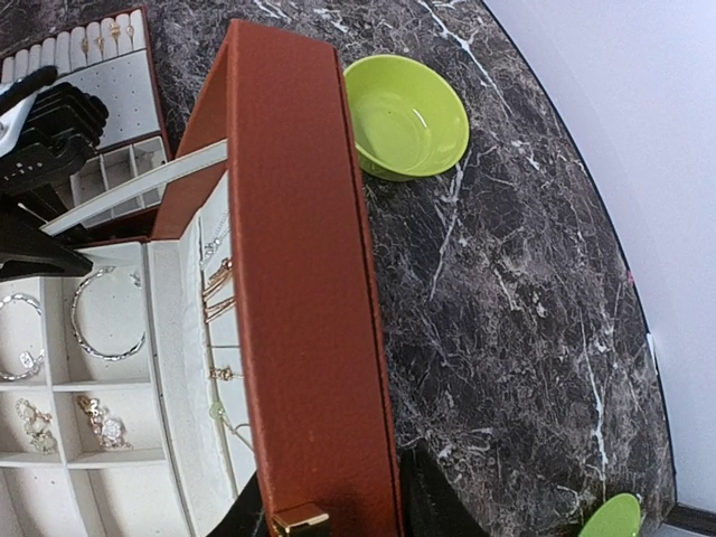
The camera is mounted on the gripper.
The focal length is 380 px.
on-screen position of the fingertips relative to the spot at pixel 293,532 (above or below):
above
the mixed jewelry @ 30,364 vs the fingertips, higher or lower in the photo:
higher
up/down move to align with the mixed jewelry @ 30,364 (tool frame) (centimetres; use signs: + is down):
6.4
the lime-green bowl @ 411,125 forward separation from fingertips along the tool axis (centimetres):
28.2
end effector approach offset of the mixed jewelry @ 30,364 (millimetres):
95
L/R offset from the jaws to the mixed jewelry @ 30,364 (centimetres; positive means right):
-23.2
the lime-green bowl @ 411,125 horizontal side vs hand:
right
